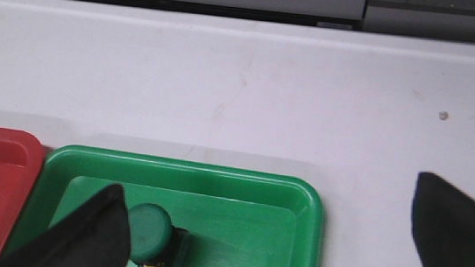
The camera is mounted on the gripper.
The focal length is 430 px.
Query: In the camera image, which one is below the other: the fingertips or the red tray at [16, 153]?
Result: The fingertips
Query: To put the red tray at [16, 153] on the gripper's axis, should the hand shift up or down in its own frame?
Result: Down
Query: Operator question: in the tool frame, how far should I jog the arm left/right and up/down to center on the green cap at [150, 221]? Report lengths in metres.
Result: 0.083 m left / 0.115 m down
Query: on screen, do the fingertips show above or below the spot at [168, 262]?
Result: Above
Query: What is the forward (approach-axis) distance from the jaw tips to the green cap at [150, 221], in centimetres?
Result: 14.9 cm
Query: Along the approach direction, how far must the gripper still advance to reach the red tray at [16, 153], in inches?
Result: 9.9 in
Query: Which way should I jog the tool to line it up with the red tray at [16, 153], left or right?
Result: Left
